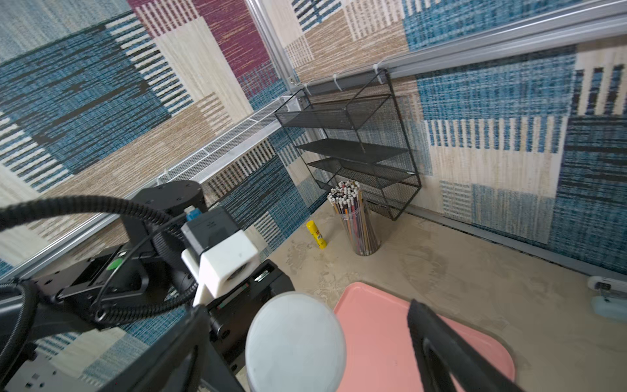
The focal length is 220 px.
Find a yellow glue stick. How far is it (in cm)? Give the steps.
Location: (316, 234)
Edges: (308, 221), (324, 248)
Size in pixels = sqrt((324 - 308)**2 + (248 - 221)**2) = 31 px
Physical size ~ 10.1 cm
Distance = focal length * physical size / size in pixels = 220 * 10.1 / 31 = 71.7 cm
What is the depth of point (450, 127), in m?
0.455
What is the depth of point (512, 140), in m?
0.385
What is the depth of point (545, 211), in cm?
40.9
